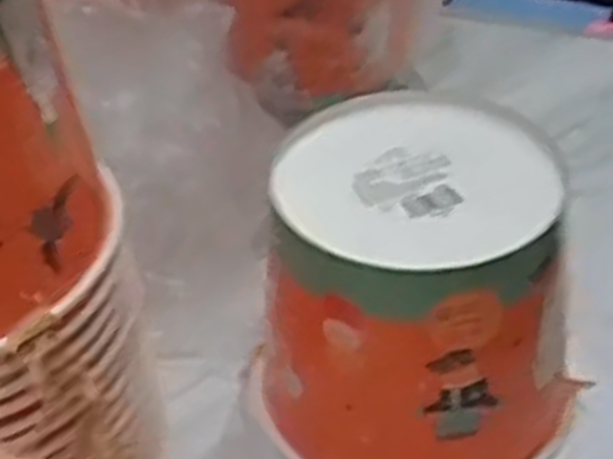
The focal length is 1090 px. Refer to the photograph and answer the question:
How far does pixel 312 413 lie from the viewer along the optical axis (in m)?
0.504

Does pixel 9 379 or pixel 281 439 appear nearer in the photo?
pixel 9 379

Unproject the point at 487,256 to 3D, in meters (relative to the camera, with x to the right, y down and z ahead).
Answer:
(0.072, 0.011, 0.437)

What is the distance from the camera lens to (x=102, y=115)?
1.866ft

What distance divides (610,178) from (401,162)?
24.7cm

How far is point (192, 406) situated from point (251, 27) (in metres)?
0.254

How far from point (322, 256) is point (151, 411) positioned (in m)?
0.131

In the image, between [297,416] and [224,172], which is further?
[224,172]

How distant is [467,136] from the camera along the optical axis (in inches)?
20.17

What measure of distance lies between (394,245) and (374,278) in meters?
0.018

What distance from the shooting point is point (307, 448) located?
0.518 metres

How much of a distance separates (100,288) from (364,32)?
320mm

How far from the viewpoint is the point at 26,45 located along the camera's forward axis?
37.8 centimetres

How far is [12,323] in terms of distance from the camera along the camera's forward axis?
0.400 m

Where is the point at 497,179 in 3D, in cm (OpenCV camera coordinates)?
(8.4, -2.2, 48.4)

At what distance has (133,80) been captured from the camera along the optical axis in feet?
1.911

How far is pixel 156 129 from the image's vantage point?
0.576 m

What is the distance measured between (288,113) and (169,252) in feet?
0.645

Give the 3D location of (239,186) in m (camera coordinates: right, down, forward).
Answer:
(-0.036, -0.024, 0.595)

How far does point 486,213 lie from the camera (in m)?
0.462

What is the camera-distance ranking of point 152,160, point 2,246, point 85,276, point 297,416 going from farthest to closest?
point 152,160
point 297,416
point 85,276
point 2,246

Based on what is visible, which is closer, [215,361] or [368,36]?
[215,361]

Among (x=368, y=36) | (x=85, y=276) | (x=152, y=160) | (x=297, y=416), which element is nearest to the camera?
(x=85, y=276)
